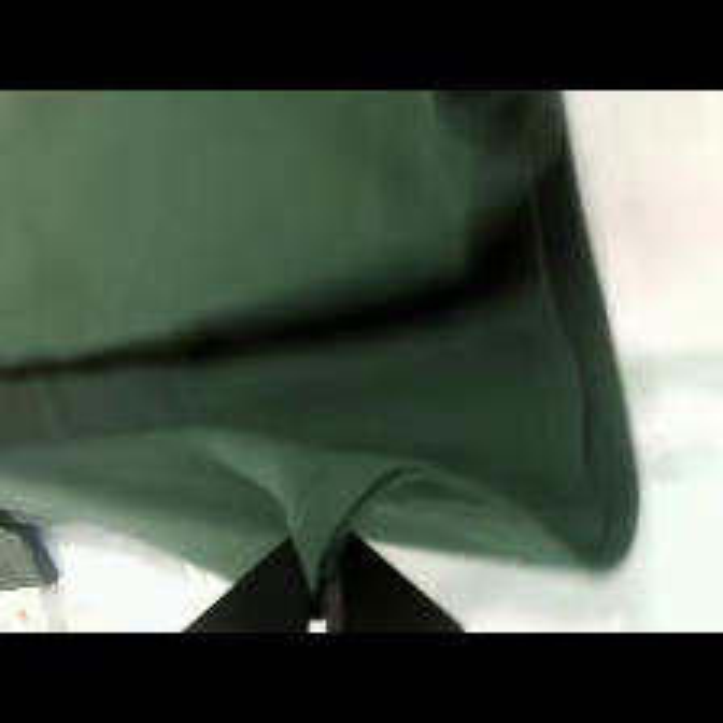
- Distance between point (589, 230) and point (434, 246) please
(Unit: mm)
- About 48 millimetres apart.
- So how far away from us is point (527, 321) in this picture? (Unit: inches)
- Roughly 8.3 inches from the viewpoint.
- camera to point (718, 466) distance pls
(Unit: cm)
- 18.3 centimetres, roughly.
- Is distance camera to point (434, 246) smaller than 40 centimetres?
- Yes.
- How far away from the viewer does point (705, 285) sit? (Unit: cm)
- About 17.1 centimetres.
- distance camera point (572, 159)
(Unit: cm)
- 18.4 centimetres, roughly.
